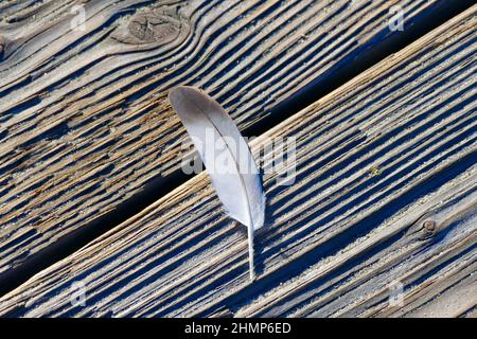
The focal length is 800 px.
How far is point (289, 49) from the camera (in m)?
0.42
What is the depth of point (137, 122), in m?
0.42
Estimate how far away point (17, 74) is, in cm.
41.5
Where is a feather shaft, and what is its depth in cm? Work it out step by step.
Location: (224, 158)
Opposite edges: (183, 86), (253, 279)
Span in the image = √((253 - 183)² + (279 - 86)²) = 205 px
True span ≈ 10.8 cm
Depth = focal length × true span / span in the image = 800 × 10.8 / 205 = 42.1 cm
